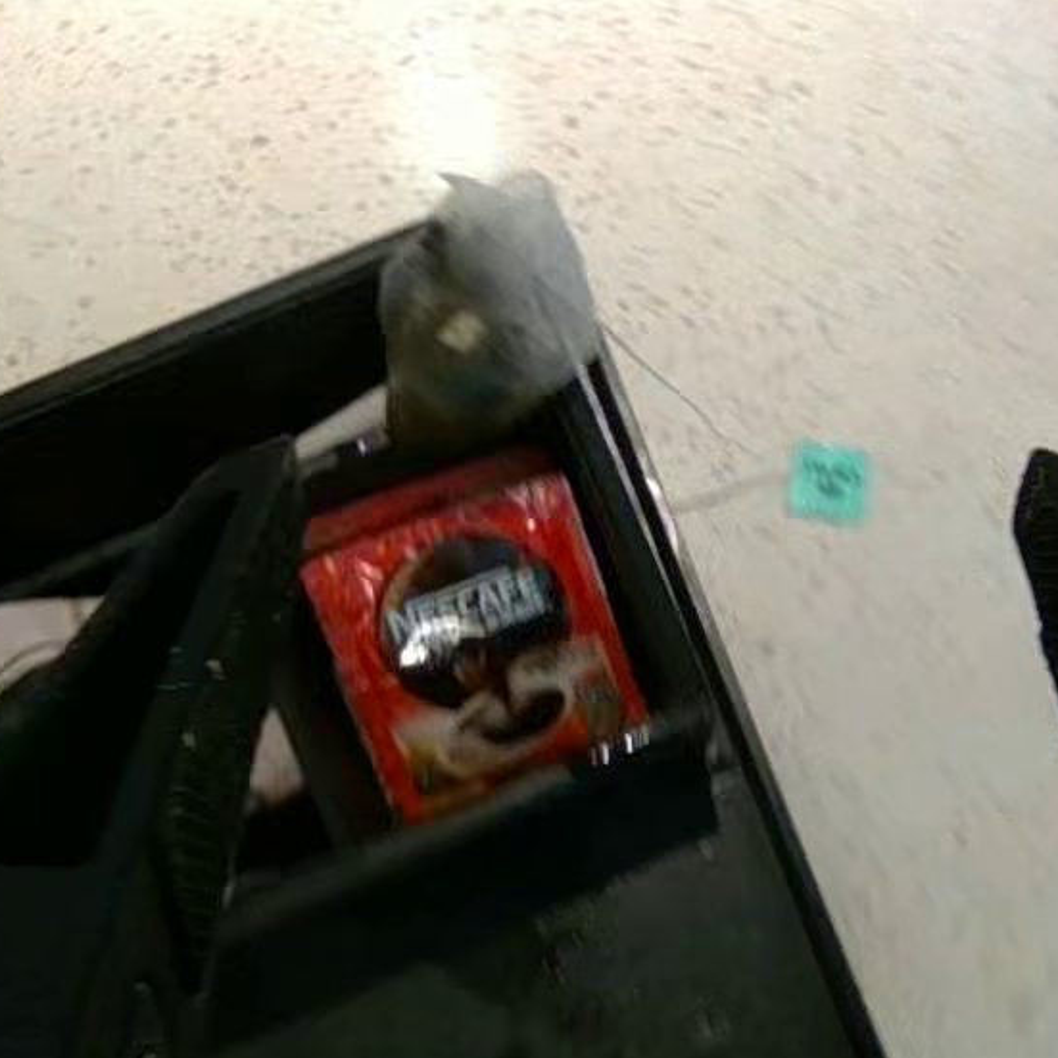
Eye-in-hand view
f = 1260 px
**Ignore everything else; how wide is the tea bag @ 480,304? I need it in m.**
~0.042m

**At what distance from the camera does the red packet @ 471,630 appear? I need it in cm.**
~29.2cm

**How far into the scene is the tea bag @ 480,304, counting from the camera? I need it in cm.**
~24.2cm

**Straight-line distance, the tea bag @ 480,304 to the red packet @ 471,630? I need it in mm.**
~83mm

